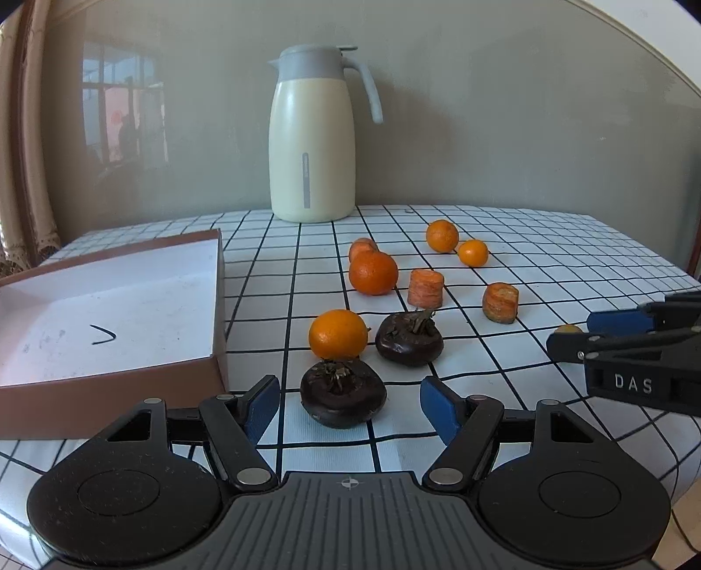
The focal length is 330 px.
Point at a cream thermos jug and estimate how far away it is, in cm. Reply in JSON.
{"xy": [312, 133], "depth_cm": 41.1}
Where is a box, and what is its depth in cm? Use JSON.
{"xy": [110, 329], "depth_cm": 23.3}
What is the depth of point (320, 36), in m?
0.435
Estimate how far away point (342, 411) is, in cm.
15.6
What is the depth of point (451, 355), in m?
0.219
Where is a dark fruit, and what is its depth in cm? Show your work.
Position in the image: (341, 394)
Opposite edges: (300, 395), (386, 391)
Span in the image = √((386 - 300)² + (395 - 391)²) = 86 px
True span ≈ 4.5 cm
Depth = focal length × true span / span in the image = 330 × 4.5 / 86 = 17.3 cm
